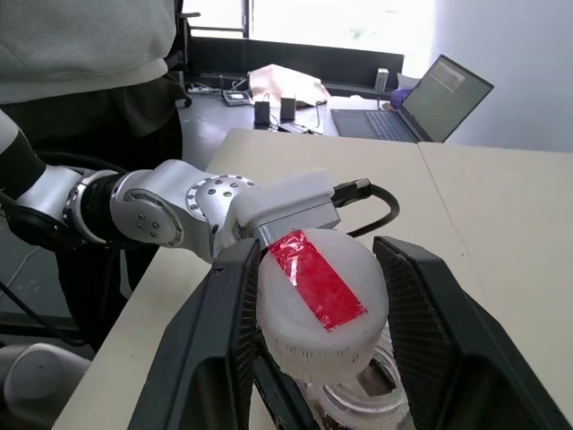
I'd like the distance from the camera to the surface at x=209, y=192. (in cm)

24.8 centimeters

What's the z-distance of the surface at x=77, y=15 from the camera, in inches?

19.6 inches

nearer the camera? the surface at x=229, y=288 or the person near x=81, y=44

the surface at x=229, y=288

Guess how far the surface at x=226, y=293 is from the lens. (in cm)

7.1 centimeters

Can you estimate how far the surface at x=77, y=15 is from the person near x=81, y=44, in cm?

3.8 centimeters

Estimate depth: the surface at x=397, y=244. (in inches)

3.6 inches

